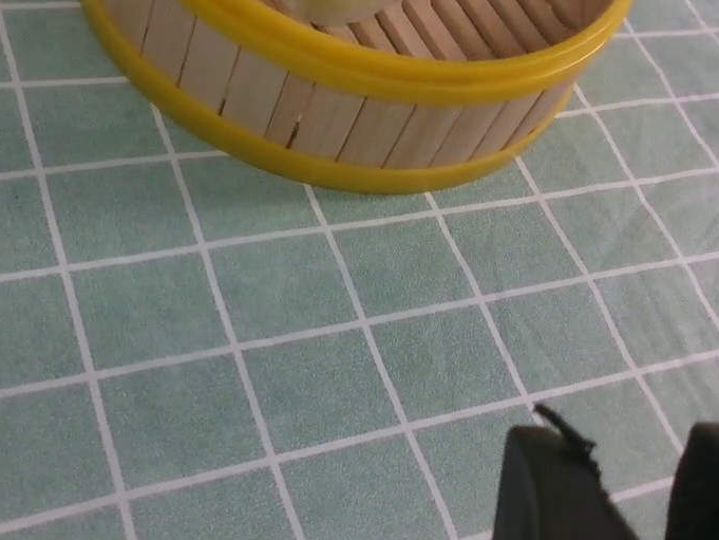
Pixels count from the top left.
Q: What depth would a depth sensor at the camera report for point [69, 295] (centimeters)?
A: 29.8
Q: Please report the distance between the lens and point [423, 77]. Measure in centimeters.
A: 31.7
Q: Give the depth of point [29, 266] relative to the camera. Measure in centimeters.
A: 29.8
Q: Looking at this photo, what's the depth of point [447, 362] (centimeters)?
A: 33.7
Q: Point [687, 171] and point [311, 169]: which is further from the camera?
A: point [687, 171]
